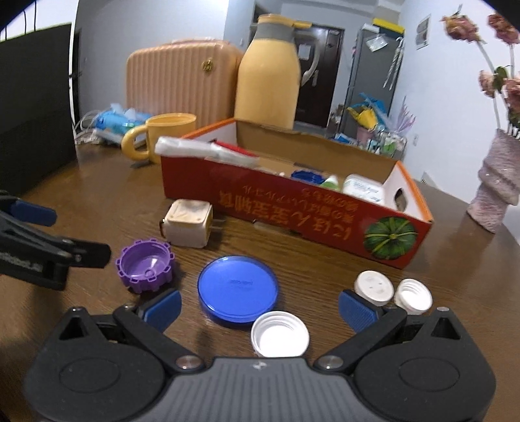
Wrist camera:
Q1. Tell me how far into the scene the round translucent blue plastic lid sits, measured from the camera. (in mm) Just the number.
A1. 193

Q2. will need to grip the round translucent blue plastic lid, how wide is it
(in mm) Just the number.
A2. 66

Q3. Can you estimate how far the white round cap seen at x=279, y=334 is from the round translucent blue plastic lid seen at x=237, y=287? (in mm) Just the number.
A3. 52

